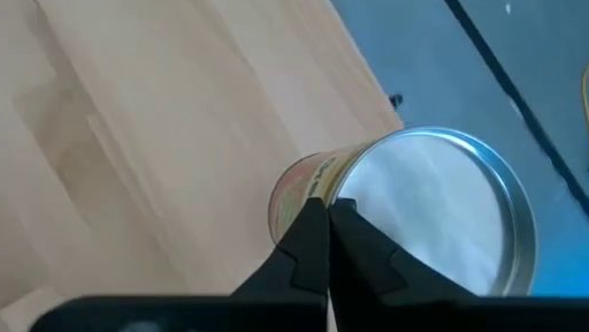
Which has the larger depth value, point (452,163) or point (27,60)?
Point (27,60).

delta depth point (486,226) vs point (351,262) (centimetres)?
Around 6.6 cm.

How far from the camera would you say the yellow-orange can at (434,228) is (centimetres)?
Around 13.3 cm.

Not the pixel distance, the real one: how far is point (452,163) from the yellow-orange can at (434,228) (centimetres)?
Around 2.4 cm.

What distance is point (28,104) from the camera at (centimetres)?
Around 34.9 cm.

